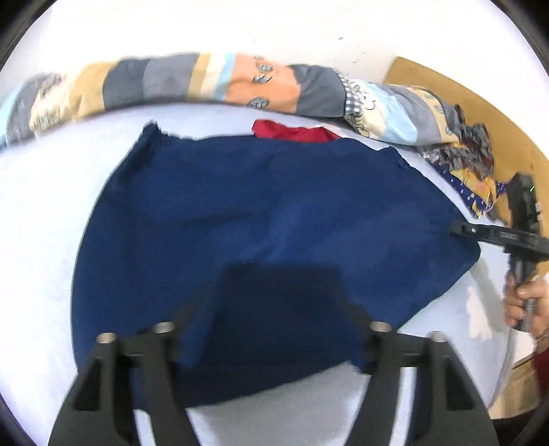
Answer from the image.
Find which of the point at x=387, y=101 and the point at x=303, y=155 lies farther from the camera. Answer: the point at x=387, y=101
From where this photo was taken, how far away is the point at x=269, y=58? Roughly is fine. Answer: 0.76 m
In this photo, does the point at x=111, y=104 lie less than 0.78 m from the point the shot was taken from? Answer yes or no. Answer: yes
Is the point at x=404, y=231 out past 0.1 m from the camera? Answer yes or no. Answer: yes
